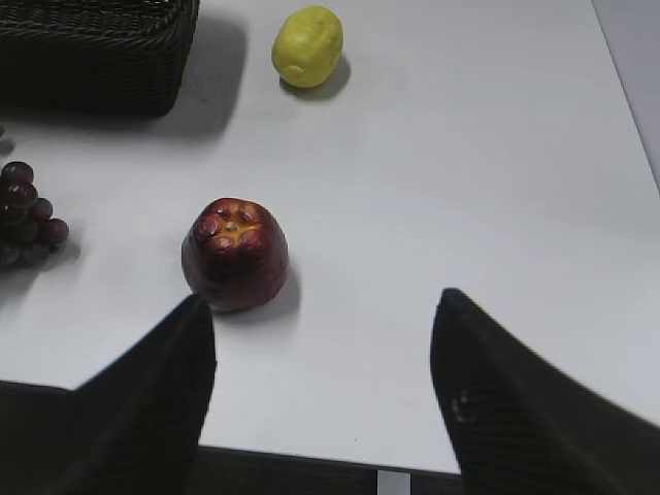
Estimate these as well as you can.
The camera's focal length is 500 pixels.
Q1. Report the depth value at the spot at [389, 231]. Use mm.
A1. 417 mm

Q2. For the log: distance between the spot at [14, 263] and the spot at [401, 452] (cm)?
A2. 31.1 cm

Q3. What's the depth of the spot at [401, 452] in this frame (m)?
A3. 0.317 m

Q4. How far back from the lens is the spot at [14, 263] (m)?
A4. 0.384 m

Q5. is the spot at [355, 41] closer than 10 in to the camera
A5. no

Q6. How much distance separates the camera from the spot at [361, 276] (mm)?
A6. 391 mm

